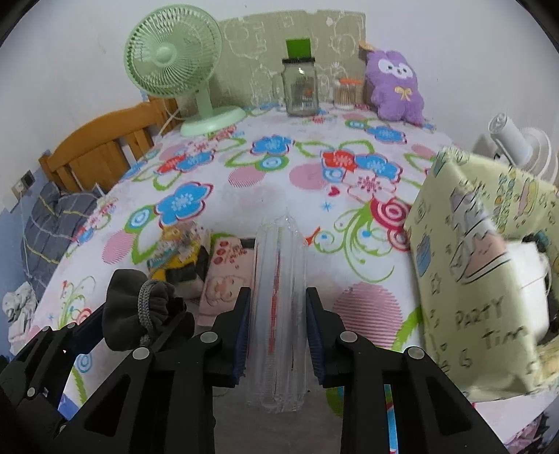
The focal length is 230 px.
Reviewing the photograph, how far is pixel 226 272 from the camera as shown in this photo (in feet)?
0.589

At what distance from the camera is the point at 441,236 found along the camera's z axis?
0.117 m

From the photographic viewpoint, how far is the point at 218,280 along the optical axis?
0.174 m

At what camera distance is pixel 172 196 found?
292 mm

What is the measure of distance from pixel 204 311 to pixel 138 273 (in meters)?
0.060

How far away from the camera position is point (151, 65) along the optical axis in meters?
0.300

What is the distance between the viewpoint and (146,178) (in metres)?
0.350

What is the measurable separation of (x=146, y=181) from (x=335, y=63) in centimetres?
53.5

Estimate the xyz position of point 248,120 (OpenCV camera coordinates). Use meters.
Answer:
(-0.072, -0.251, 0.484)

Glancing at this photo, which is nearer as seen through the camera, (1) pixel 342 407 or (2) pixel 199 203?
(1) pixel 342 407

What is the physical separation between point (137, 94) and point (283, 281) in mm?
775

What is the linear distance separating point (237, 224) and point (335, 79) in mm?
518

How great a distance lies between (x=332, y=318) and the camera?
0.294 feet

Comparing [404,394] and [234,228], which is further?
[234,228]

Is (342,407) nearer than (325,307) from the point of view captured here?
Yes

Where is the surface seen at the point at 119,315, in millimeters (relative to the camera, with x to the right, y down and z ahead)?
(-98, 53, 105)

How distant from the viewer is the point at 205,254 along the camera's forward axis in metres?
0.192

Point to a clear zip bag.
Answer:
(279, 309)
